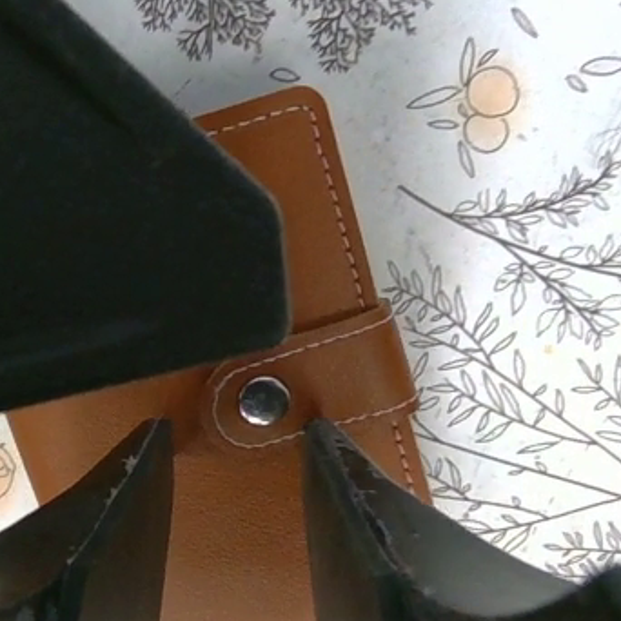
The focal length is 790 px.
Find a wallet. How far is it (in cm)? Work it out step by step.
Position in the image: (235, 576)
Endpoints: (21, 451), (395, 330)
Span in the image = sqrt((395 - 21)^2 + (451 - 330)^2) = 393 px
Actual span: about 7.6 cm
Depth = focal length * actual span / span in the image = 790 * 7.6 / 393 = 15.3 cm
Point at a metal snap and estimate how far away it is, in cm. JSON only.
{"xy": [267, 394], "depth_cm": 14.4}
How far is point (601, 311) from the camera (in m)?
0.161
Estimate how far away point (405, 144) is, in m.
0.157
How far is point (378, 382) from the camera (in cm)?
14.4
